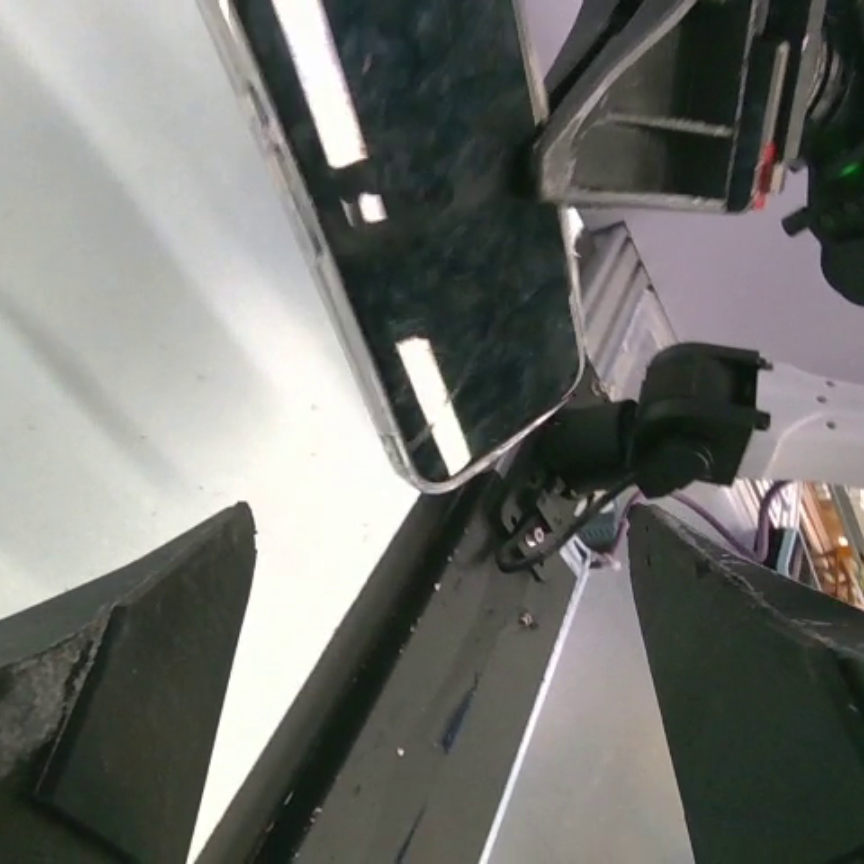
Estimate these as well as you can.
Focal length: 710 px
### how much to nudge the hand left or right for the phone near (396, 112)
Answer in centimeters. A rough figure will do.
left 1

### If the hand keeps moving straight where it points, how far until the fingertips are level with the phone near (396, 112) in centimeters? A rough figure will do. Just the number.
8

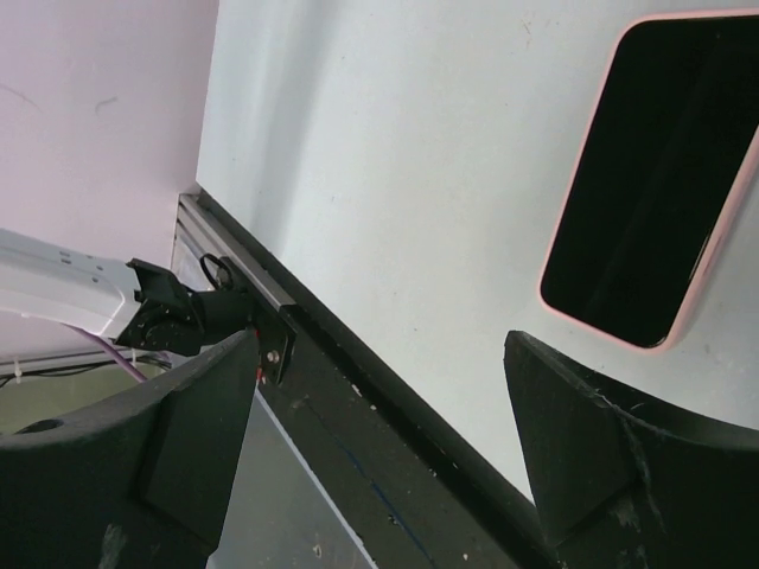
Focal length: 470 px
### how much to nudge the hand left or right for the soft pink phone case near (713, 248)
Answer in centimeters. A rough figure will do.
right 14

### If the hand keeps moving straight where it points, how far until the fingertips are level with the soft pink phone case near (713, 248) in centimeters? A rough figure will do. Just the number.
6

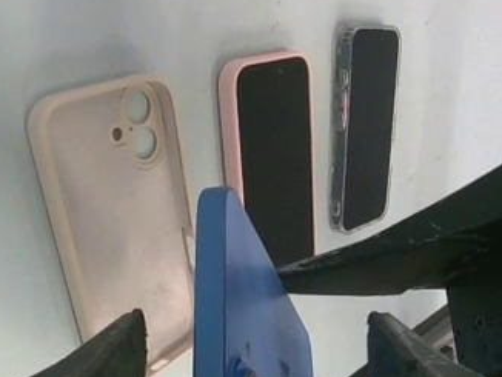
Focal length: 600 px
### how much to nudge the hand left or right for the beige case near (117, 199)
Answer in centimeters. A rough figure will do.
left 7

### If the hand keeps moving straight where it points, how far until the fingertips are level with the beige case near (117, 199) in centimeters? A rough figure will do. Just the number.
12

